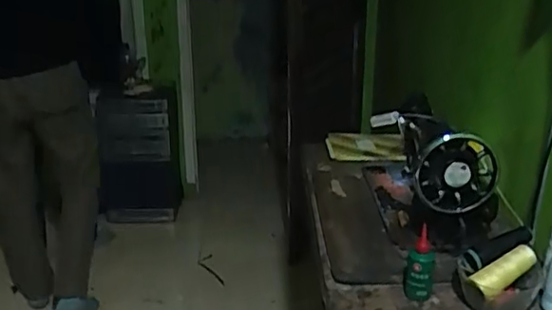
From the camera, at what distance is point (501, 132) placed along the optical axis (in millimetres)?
1274

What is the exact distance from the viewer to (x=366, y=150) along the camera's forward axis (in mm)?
1423

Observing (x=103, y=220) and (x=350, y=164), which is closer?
(x=350, y=164)

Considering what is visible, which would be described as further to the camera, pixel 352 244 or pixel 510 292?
pixel 352 244

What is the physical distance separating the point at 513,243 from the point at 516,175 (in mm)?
319

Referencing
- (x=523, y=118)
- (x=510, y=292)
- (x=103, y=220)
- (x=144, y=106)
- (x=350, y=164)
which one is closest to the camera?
(x=510, y=292)

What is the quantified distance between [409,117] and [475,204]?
24.7 centimetres

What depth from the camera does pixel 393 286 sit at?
943 mm

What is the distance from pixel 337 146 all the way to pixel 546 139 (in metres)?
0.51

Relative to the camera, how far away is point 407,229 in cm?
105.9

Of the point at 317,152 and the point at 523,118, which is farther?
the point at 317,152

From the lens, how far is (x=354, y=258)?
1.02 metres

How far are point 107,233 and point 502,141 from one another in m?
1.90

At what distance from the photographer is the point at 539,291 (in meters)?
0.88

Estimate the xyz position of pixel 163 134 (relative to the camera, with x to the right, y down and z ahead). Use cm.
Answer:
(-47.8, -8.7, 257.3)

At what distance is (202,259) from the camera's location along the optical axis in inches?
99.38

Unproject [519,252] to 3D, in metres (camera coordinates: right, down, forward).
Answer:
(0.360, 0.144, 0.889)

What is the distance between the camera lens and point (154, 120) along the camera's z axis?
2543 millimetres

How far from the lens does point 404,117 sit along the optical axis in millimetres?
1157

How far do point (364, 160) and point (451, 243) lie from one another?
412 millimetres

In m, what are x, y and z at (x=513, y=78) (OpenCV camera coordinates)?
(0.483, -0.155, 1.219)

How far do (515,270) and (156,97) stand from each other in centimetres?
186.7

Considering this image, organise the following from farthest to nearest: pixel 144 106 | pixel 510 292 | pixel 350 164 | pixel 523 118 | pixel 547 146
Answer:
pixel 144 106 > pixel 350 164 > pixel 523 118 > pixel 547 146 > pixel 510 292
